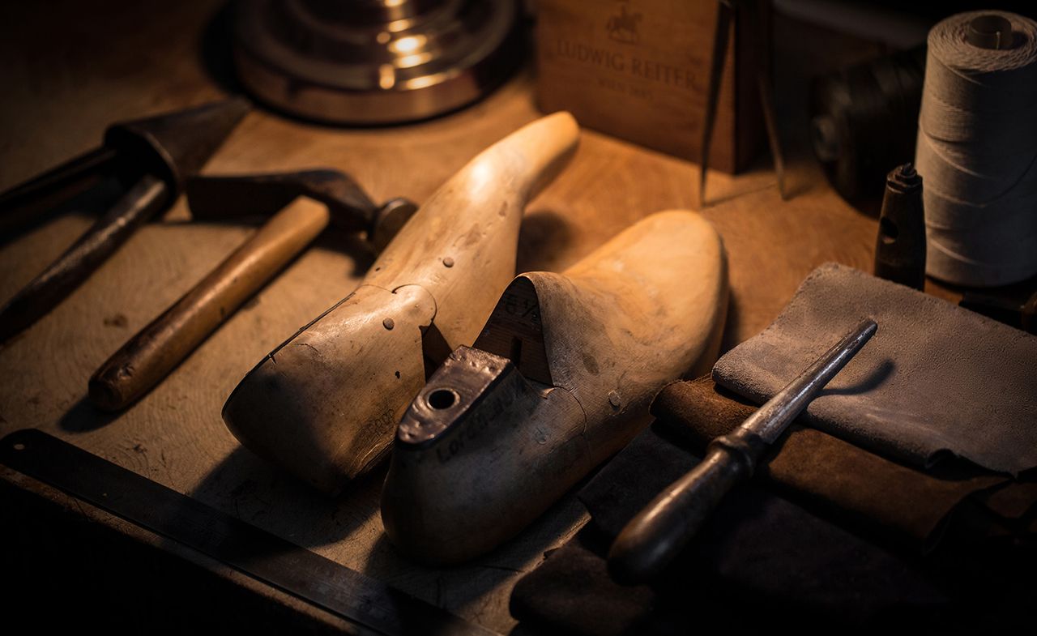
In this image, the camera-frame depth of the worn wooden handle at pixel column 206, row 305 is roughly ninety-three centimetres.
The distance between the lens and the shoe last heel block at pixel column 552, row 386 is eighty centimetres.
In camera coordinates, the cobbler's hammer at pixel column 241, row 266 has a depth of ninety-five centimetres.
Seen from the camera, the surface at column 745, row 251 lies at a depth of ninety-eight centimetres.
